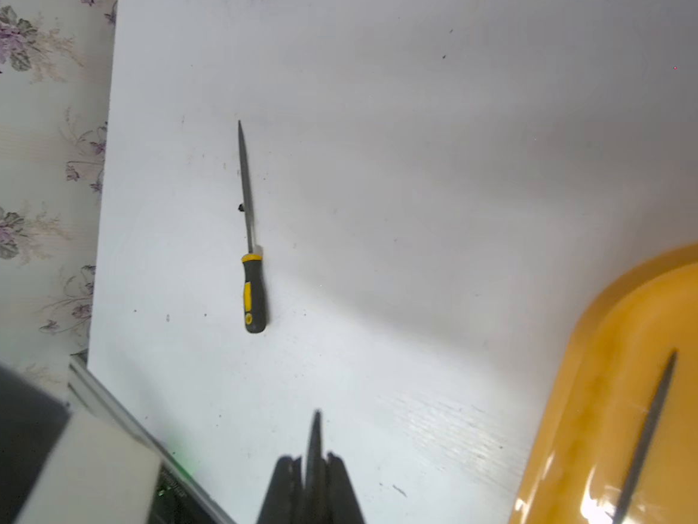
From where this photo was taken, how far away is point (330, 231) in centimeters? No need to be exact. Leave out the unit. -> 29
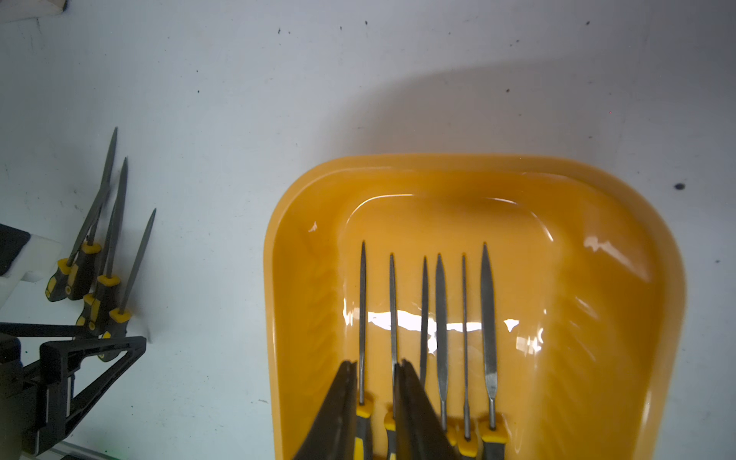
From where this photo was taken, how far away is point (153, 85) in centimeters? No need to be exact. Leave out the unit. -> 21
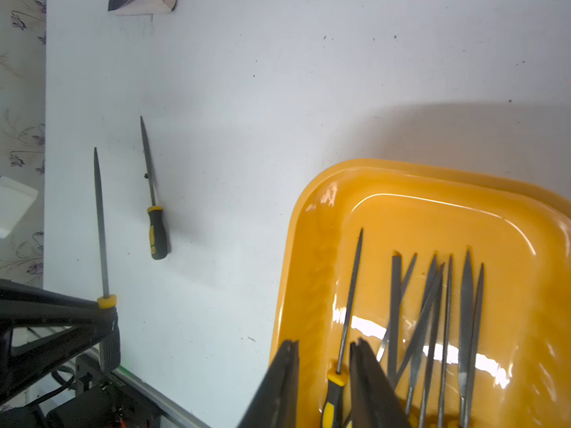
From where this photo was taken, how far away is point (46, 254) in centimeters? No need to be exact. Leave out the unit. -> 54
